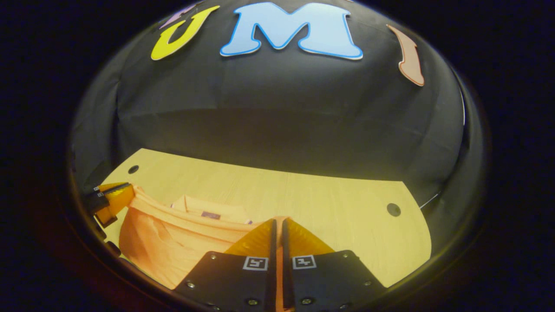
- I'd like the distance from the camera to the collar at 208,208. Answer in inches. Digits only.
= 9.2
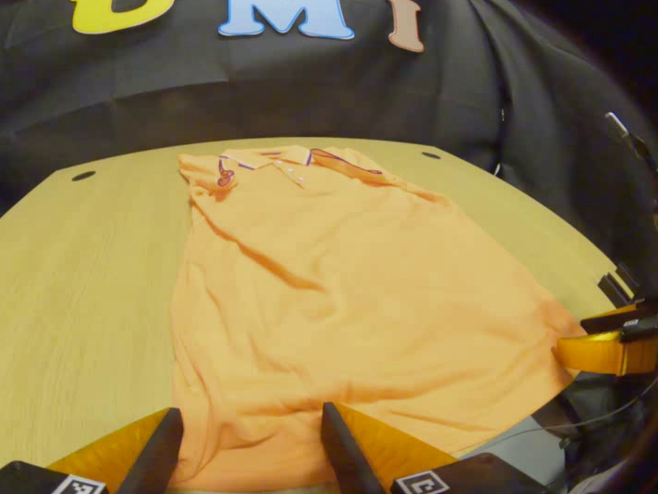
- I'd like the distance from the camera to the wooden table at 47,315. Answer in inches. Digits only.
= 6.3
